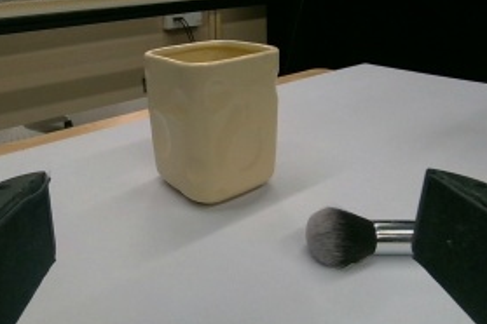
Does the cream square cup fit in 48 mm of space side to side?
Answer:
No
